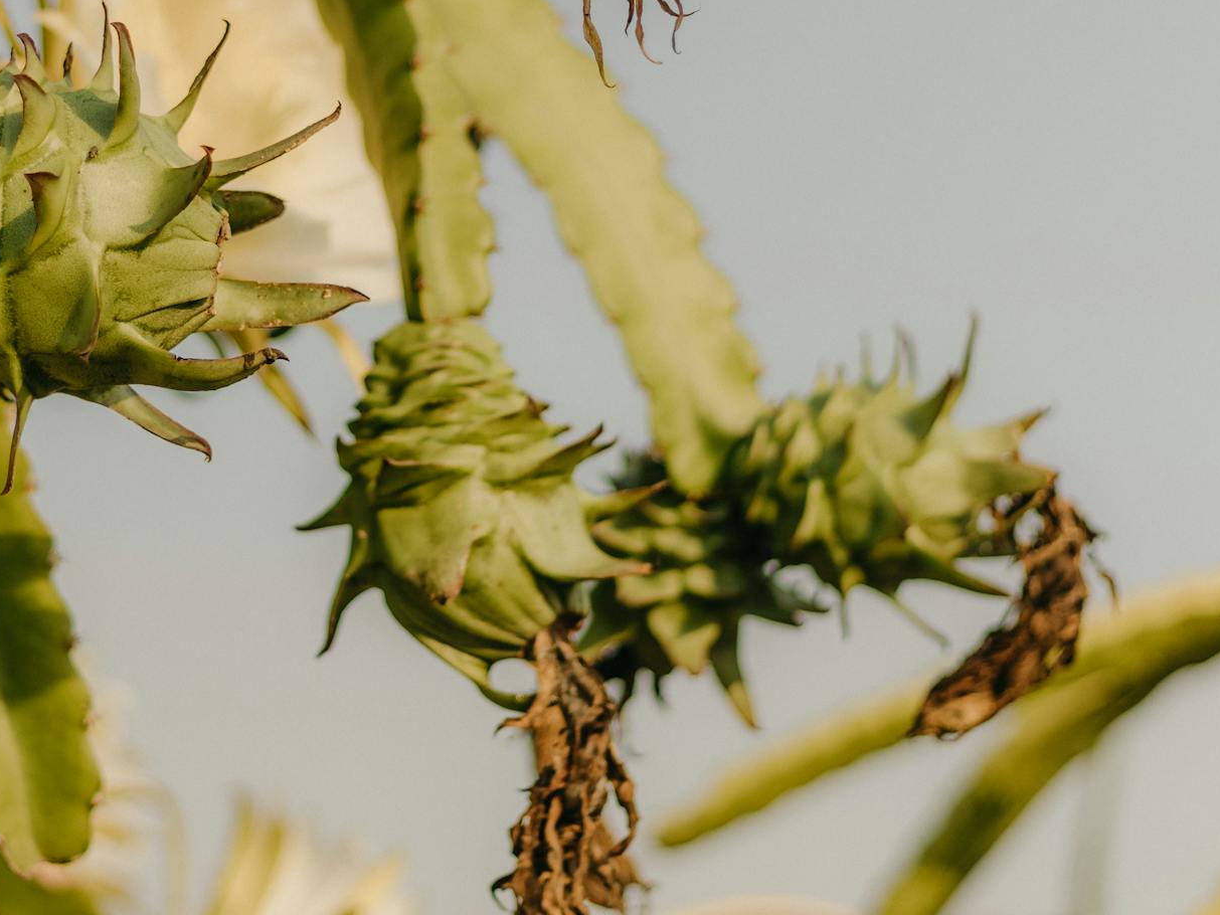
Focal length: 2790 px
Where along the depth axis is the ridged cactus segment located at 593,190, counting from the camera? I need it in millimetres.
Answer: 816 millimetres, roughly.
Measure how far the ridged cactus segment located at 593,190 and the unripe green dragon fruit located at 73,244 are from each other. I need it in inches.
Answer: Just about 10.2 inches.
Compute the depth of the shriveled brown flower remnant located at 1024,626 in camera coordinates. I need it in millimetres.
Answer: About 732 millimetres from the camera.
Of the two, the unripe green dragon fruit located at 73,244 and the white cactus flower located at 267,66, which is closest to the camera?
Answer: Closer: the unripe green dragon fruit
